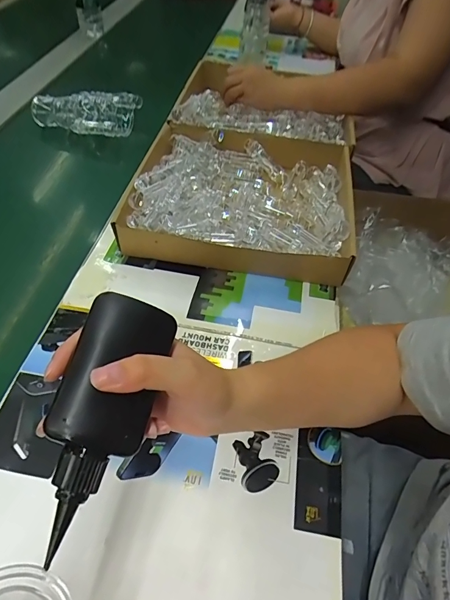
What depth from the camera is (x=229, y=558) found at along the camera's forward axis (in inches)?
12.38

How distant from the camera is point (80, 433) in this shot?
0.211 m

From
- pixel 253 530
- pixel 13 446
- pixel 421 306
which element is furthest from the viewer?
pixel 421 306

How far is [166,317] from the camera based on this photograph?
253 millimetres

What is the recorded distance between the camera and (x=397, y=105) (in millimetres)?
713

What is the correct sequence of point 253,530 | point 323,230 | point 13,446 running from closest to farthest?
point 253,530 < point 13,446 < point 323,230

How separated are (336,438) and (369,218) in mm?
543

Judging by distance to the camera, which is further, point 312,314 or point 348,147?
point 348,147

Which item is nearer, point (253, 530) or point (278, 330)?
point (253, 530)

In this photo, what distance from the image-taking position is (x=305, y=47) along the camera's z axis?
109.3cm

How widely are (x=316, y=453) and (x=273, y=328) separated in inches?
5.77

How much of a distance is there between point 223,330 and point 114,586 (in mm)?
257

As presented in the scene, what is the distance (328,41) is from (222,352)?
3.874 ft

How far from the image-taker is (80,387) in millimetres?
217

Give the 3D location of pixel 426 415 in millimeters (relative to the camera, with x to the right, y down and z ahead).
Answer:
(183, 105, 350)

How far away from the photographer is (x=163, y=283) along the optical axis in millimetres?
492

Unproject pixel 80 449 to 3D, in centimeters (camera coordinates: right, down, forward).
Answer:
(-7.9, 8.1, 20.9)

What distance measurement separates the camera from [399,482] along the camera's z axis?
1.557 feet

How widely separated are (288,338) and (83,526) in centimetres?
27.1

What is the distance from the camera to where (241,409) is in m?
0.284

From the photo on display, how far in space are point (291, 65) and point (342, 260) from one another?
837 millimetres

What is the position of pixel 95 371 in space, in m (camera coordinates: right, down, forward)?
(-0.072, 0.040, 0.215)

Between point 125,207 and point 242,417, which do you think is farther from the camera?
point 125,207
